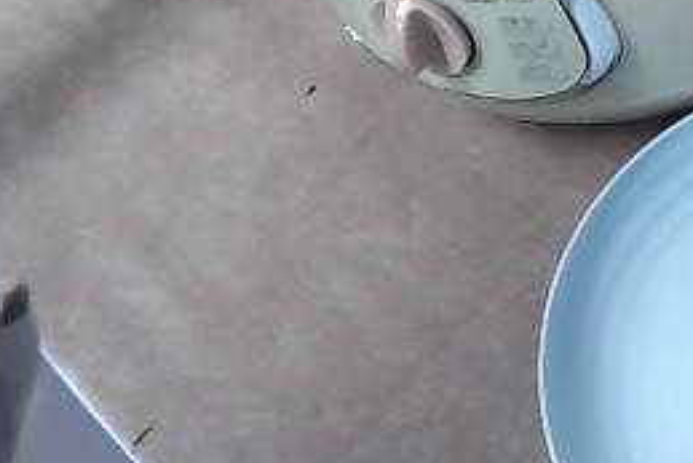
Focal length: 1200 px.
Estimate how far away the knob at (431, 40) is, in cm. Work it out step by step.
Real size ≈ 3.8 cm
Edge pixels: (372, 11), (470, 60)
Apparent size = √((470 - 372)² + (60 - 11)²) = 110 px
Depth = focal length · real size / apparent size = 1200 · 3.8 / 110 = 41.5 cm
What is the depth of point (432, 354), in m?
0.43
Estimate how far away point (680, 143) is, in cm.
42.0
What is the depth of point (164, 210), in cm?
51.3
